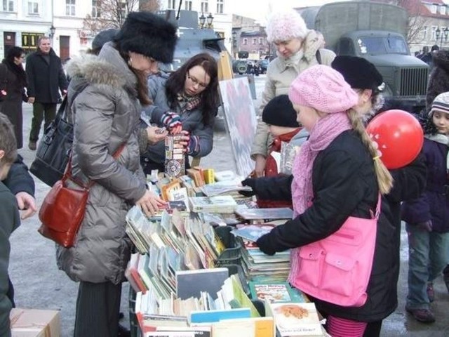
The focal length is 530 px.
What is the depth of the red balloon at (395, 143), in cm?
263.3
